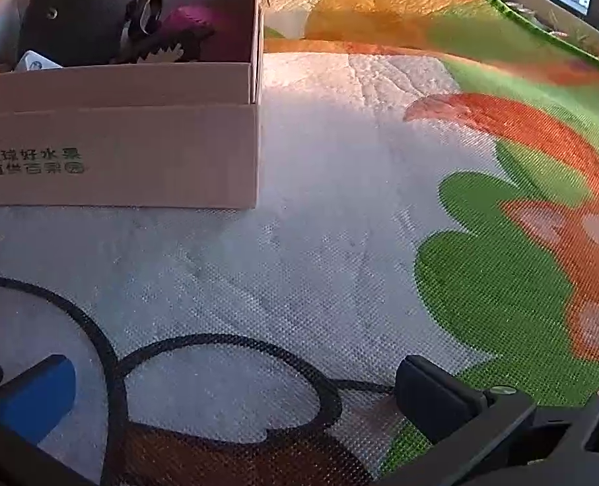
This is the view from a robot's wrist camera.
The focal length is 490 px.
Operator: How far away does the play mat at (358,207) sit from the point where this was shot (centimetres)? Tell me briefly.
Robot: That's 22.8 cm.
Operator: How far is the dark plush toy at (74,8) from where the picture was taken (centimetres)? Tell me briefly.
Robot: Around 25.2 cm.
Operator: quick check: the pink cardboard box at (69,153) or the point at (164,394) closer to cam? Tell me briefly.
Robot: The point at (164,394) is the nearer one.
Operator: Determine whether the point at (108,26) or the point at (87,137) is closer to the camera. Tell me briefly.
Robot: The point at (87,137) is closer.
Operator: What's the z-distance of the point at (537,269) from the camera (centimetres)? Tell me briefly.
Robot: About 20.5 cm.
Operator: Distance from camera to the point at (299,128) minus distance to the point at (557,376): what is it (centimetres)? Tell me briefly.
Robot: Around 11.4 cm deeper.
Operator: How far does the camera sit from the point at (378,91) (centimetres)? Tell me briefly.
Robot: I'd say 32.3 cm.
